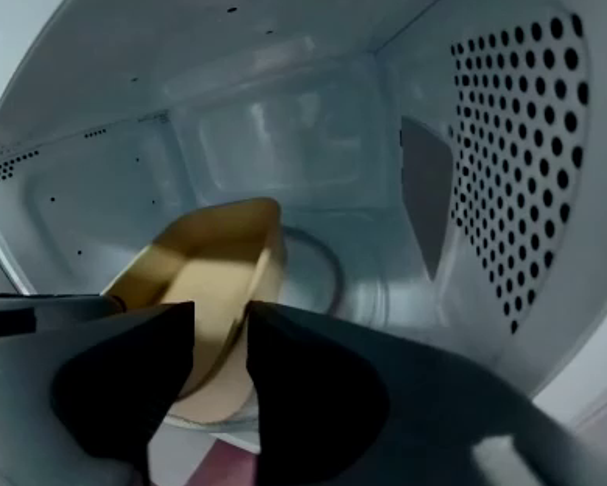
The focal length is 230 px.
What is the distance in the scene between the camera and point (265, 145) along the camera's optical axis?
29.3 cm

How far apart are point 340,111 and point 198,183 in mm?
230

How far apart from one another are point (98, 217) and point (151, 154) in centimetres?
11.4

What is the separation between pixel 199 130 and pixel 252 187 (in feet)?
0.386

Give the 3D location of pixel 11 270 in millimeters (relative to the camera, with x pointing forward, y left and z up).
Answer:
(99, 226, -40)

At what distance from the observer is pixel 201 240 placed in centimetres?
17.8

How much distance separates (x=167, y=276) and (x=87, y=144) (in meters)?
0.176

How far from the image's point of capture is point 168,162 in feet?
0.920

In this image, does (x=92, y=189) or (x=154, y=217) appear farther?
(x=154, y=217)

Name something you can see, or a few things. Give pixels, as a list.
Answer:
- container (204,267)
- perforated side wall (525,156)

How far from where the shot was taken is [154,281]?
0.503 feet

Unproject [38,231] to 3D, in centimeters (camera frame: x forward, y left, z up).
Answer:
(12.4, 23.0, -0.4)

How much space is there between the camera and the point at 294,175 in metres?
0.309

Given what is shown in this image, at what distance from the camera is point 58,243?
0.149 m

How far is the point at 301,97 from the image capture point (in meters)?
0.250

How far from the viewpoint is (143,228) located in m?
0.256

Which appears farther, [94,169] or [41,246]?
[94,169]

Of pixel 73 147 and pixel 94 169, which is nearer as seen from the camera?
pixel 73 147
